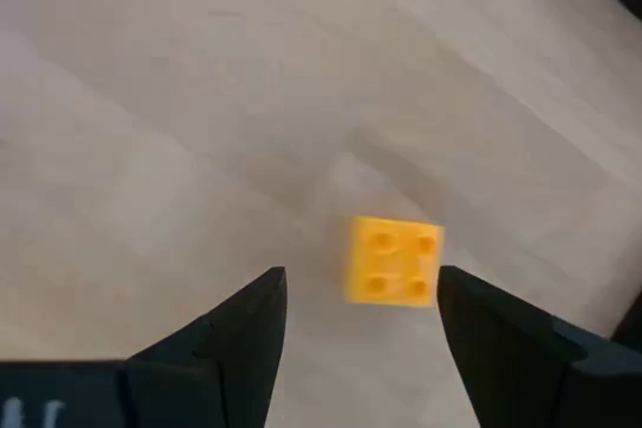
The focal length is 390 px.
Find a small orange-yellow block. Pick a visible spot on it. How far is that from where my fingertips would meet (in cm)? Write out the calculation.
Where the fingertips would meet: at (361, 281), depth ~ 10.9 cm
Small orange-yellow block: at (395, 245), depth ~ 13.5 cm
Ahead = object depth - fingertip depth = 13.5 - 10.9 = 2.6 cm
Right of the fingertips ~ 1.5 cm
Down from the fingertips ~ -0.8 cm
Straight-line distance = sqrt(ahead**2 + right**2 + down**2) = sqrt(2.6**2 + 1.5**2 + (-0.8)**2) = 3.1 cm
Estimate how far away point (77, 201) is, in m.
0.139
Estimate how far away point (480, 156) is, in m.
0.157
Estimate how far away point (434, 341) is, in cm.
16.2
